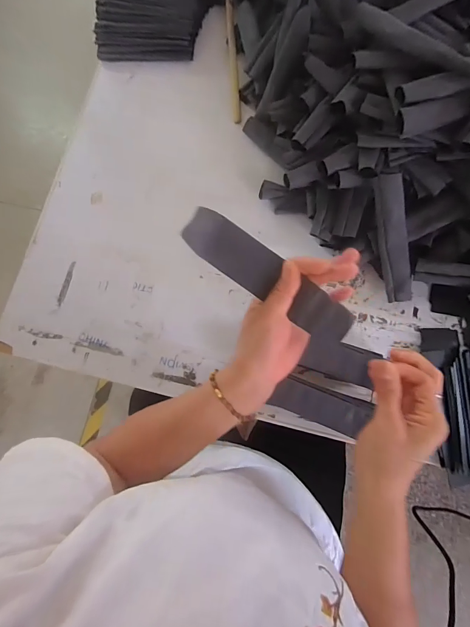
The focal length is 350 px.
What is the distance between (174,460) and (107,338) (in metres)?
0.280

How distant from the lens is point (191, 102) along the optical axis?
0.662m

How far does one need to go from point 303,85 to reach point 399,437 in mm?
525

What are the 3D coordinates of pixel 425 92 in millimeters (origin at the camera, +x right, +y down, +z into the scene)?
(246, -285, 454)

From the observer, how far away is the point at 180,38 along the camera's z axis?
685 millimetres

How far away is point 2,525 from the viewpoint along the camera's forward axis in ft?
0.779

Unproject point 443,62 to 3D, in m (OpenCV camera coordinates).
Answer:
(0.270, -0.325, 0.456)

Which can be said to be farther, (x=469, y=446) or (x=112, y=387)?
(x=112, y=387)

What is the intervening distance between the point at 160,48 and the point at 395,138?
50.7cm

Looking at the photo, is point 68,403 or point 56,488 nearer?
point 56,488

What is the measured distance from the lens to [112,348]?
0.585 meters

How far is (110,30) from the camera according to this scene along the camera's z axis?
679 mm

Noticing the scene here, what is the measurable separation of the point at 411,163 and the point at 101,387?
1268mm

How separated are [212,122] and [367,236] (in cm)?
35.6

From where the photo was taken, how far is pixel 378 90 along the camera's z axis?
1.655 ft

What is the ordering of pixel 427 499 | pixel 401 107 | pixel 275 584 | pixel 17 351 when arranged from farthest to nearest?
pixel 427 499, pixel 17 351, pixel 401 107, pixel 275 584

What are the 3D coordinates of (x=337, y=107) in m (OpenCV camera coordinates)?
(0.150, -0.303, 0.517)

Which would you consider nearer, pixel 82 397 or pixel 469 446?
pixel 469 446

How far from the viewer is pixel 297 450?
576mm

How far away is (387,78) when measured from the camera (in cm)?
49.5

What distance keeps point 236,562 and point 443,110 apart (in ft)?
1.848

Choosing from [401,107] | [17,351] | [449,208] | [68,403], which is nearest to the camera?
[401,107]

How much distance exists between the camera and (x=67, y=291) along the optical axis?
24.01 inches
